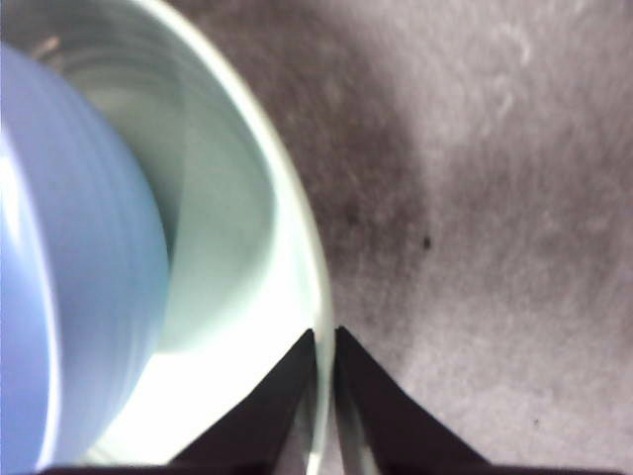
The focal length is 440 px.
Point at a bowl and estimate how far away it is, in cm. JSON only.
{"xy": [68, 257], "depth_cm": 12.3}
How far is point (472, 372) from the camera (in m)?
0.135
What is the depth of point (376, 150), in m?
0.134
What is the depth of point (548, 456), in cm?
13.0
